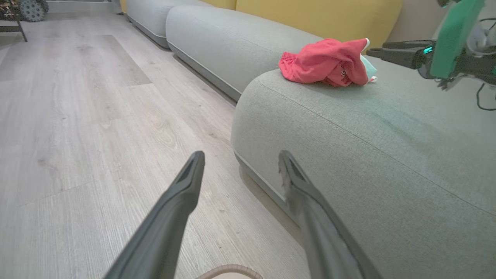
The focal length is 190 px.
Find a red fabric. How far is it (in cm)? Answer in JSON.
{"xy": [328, 62], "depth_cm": 37.7}
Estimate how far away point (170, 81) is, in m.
1.161
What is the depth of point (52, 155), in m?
0.601
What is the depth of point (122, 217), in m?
0.486
